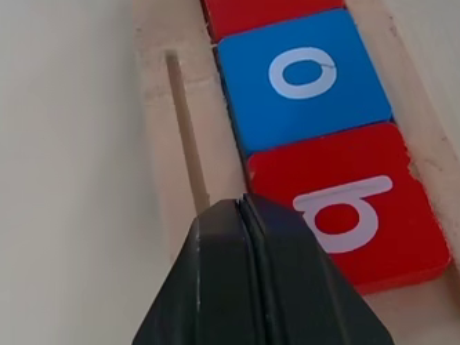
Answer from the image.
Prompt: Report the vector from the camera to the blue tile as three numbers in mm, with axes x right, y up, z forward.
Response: 19, 19, 115

